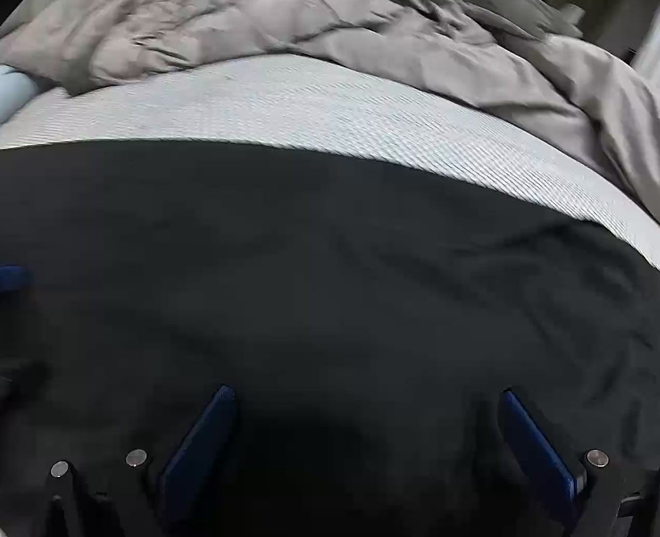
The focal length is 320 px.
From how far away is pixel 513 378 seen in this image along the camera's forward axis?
4.71 inches

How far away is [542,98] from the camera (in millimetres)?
379

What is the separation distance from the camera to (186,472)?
6.5 cm

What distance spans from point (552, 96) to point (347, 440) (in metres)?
0.562

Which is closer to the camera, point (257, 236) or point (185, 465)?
point (185, 465)

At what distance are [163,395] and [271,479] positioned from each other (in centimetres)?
5.2

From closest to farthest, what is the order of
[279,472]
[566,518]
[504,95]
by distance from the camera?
1. [566,518]
2. [279,472]
3. [504,95]

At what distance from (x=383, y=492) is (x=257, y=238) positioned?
13.3cm

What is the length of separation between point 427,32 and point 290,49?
0.250 meters

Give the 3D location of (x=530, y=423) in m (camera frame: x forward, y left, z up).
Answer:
(0.074, -0.059, -0.045)

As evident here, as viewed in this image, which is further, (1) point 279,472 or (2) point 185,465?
(1) point 279,472

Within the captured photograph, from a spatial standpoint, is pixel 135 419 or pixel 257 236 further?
pixel 257 236

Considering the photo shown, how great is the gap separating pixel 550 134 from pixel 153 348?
0.554 meters

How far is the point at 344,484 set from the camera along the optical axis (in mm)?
90

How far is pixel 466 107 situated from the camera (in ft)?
1.365

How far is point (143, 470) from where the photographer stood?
2.27 inches

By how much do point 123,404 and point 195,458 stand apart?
54mm

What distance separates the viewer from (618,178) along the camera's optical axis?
0.335 metres

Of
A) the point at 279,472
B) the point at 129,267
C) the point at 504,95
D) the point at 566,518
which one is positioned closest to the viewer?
the point at 566,518

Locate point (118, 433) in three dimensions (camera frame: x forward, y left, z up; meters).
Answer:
(0.091, 0.084, -0.060)

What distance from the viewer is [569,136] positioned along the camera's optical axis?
0.371m

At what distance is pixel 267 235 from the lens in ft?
0.561

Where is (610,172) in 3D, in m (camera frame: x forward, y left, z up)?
(0.341, -0.428, 0.164)
